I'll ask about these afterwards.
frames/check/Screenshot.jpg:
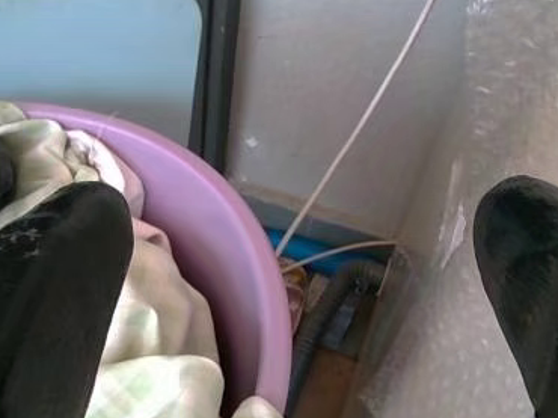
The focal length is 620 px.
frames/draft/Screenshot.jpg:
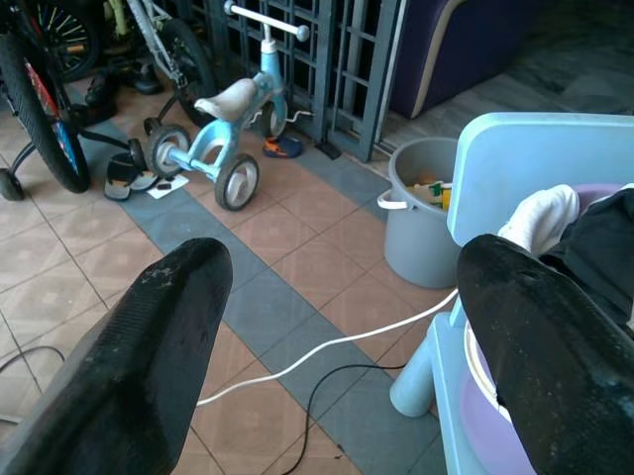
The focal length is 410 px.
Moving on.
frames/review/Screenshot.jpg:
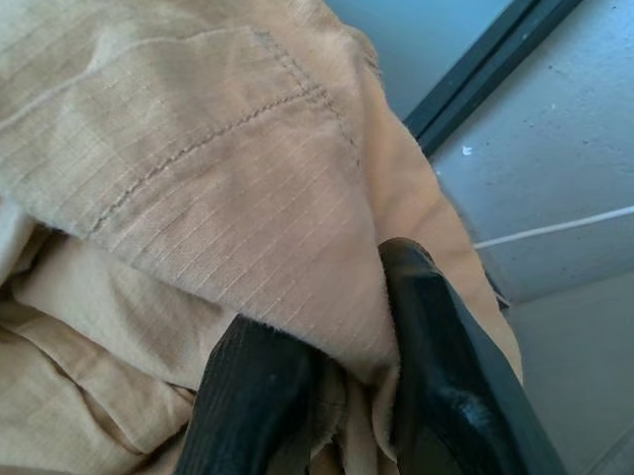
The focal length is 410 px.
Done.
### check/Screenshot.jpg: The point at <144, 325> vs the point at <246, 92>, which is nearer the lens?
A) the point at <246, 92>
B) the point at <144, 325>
B) the point at <144, 325>

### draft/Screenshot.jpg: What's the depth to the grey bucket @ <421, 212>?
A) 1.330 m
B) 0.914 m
B) 0.914 m

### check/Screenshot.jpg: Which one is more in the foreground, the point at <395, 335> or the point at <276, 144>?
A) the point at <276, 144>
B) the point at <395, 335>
B) the point at <395, 335>

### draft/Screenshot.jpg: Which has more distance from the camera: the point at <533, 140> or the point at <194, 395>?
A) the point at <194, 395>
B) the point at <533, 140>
B) the point at <533, 140>

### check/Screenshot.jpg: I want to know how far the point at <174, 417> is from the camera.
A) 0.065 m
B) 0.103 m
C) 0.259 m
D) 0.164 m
C) 0.259 m

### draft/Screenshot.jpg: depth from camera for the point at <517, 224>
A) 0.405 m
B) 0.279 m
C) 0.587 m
A) 0.405 m

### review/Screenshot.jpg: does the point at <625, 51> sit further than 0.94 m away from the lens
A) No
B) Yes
A) No

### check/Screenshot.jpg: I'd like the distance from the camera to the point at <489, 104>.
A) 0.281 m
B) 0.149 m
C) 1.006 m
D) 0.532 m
A) 0.281 m

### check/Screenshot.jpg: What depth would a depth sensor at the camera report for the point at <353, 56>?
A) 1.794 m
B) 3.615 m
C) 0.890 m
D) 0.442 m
C) 0.890 m

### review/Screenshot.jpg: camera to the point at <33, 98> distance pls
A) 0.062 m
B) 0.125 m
A) 0.062 m

